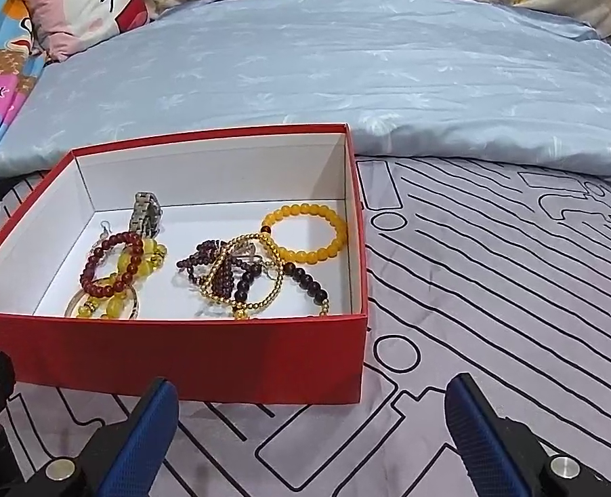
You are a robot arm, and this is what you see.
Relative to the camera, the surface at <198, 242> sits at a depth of 30 cm.
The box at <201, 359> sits 17 cm from the camera.
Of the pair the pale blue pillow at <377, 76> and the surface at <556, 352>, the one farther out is the pale blue pillow at <377, 76>.
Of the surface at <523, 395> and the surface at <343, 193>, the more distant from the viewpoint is the surface at <343, 193>.
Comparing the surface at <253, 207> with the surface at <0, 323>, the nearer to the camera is the surface at <0, 323>.
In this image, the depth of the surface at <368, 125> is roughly 37 cm.
